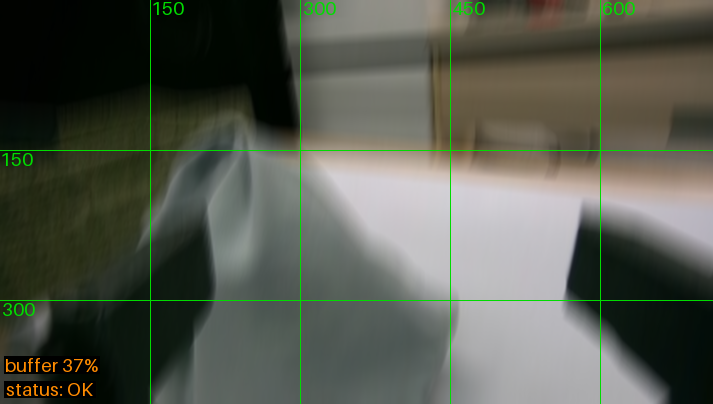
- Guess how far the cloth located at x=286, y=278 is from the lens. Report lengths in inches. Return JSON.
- {"answer_in": 6.4}
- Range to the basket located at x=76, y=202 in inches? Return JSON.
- {"answer_in": 13.8}
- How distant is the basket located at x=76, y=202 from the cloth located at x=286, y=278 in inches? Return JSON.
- {"answer_in": 12.1}
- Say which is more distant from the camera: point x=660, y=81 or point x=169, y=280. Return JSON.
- {"answer": "point x=660, y=81"}
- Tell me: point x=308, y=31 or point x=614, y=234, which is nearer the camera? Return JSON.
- {"answer": "point x=614, y=234"}
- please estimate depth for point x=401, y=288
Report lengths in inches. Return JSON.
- {"answer_in": 7.6}
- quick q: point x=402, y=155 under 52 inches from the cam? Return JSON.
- {"answer": true}
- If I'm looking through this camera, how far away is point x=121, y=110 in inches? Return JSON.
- {"answer_in": 23.4}
